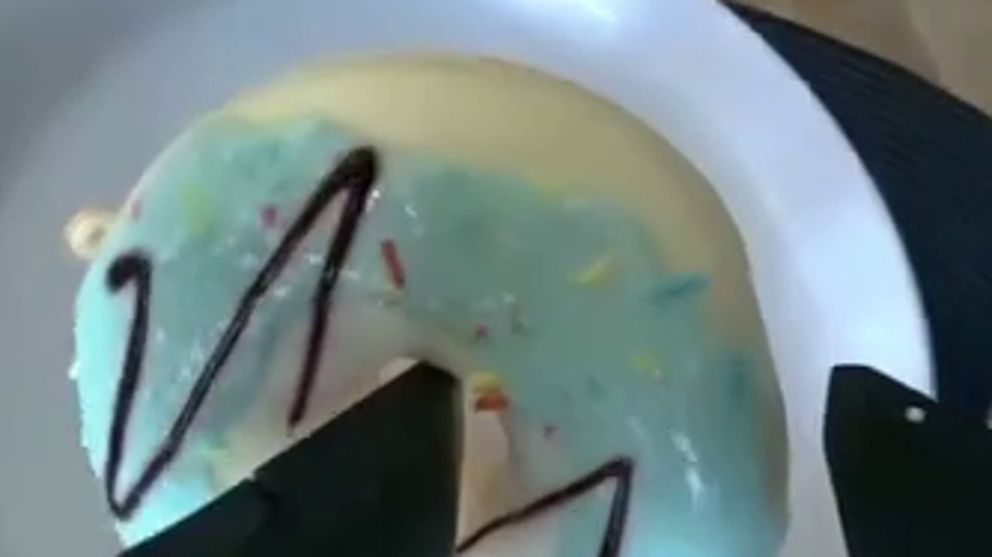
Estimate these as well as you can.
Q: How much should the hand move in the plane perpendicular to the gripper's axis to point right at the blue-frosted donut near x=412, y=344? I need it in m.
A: Approximately 0.028 m left and 0.010 m up.
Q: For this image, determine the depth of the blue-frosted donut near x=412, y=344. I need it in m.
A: Approximately 0.103 m.
